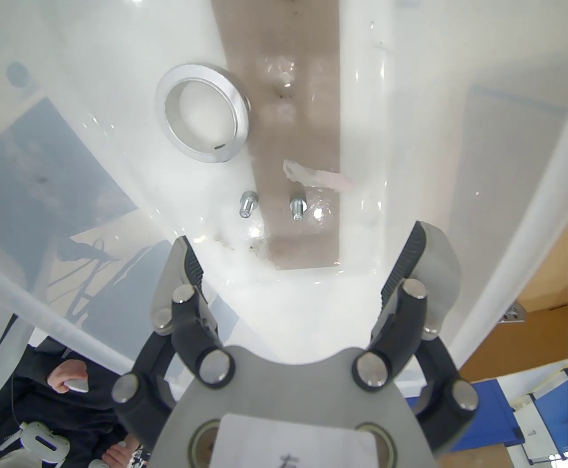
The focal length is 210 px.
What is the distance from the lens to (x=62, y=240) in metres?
0.10

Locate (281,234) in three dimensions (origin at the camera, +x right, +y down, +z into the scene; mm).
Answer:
(-7, 10, 179)

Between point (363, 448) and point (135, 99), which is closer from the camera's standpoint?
point (363, 448)

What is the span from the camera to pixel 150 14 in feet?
0.30

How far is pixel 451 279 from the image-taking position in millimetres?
81

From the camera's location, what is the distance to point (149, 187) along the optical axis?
0.15 m

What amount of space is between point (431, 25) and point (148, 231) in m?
0.22

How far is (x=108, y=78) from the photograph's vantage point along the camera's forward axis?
0.352 ft

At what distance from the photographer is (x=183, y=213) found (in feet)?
0.54

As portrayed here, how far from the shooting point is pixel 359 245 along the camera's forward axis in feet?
0.61

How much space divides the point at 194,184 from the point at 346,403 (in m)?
0.15

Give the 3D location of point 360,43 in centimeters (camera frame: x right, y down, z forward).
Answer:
(3.5, -8.9, 10.2)

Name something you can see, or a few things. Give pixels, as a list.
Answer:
- silver metal ring (202,114)
- clear plastic bin (409,110)

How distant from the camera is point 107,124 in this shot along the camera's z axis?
0.12 metres

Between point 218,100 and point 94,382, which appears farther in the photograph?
point 94,382

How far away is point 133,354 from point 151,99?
155mm

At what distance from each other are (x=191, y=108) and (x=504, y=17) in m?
0.17
